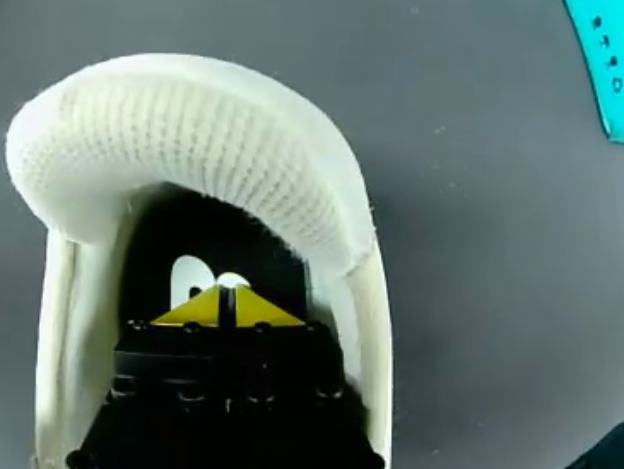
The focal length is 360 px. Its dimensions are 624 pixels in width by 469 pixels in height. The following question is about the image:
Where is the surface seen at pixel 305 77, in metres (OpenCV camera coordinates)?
(-0.001, -0.068, 0.148)

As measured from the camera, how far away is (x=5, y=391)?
127mm

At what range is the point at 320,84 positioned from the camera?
14.9 cm

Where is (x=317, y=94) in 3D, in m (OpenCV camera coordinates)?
(0.003, -0.059, 0.148)

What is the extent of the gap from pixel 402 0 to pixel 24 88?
204 millimetres

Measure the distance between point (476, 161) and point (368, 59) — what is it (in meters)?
0.070

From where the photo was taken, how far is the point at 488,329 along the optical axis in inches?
6.22

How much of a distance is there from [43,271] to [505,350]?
223 mm

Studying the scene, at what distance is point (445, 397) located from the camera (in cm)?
15.5

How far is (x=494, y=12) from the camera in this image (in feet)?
0.539

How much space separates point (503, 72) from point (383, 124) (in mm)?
83

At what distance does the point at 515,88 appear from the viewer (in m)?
0.163

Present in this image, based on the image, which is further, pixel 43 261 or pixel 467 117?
pixel 467 117

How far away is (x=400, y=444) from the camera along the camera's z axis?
0.498 ft

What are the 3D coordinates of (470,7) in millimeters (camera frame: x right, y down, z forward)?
(98, -118, 162)

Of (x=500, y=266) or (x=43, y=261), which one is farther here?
(x=500, y=266)

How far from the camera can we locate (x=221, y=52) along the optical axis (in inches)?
5.63

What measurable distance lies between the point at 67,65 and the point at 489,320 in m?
0.241

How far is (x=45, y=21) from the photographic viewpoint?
0.425ft

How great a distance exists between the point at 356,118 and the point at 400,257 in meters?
0.062
